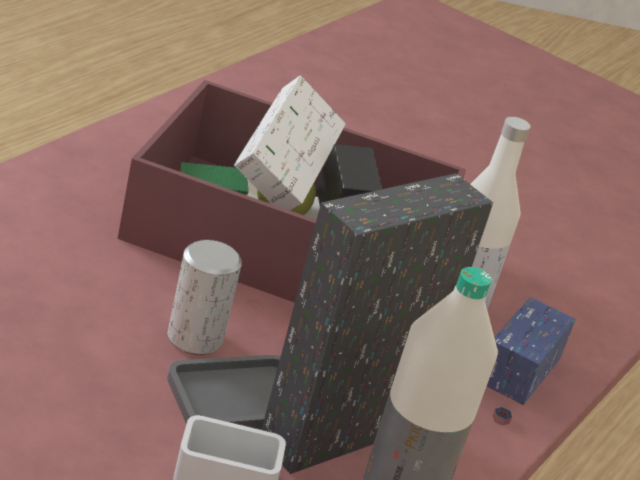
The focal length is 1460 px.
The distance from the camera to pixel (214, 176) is 1.86 m.
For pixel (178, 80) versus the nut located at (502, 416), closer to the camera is the nut located at (502, 416).
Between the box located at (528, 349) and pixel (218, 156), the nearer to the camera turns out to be the box located at (528, 349).
